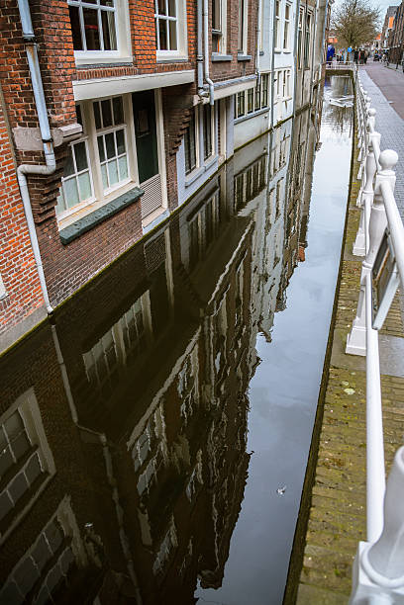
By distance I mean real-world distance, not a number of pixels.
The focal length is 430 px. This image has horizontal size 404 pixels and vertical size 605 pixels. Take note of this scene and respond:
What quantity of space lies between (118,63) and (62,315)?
3.52 metres

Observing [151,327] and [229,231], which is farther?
[229,231]

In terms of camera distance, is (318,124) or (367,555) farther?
(318,124)

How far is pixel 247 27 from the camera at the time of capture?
12.7 metres

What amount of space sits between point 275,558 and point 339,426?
100cm

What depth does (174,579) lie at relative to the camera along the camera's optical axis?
2.87 metres

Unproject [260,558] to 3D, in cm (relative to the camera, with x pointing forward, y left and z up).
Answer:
(299, -41, -177)

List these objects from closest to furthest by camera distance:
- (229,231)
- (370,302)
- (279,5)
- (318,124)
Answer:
1. (370,302)
2. (229,231)
3. (279,5)
4. (318,124)

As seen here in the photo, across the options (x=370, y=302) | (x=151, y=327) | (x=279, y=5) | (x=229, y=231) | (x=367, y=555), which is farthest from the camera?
(x=279, y=5)

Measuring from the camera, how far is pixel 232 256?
768 cm

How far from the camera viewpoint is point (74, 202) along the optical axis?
6504 millimetres

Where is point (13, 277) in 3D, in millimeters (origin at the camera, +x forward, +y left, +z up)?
(5078, 2220, 297)

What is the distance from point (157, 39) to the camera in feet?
23.8

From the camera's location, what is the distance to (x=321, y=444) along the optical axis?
2.98m

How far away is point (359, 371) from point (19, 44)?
4600 mm

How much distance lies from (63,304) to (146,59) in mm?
3898

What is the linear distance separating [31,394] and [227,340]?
234 cm

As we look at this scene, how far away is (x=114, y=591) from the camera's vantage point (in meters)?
2.76

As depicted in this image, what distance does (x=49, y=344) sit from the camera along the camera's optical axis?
525 cm

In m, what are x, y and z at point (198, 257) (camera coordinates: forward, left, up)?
(7.72, 0.06, 0.81)

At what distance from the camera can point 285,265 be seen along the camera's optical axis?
24.7ft

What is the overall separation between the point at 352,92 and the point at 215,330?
38808 millimetres

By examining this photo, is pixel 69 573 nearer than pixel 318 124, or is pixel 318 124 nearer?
pixel 69 573
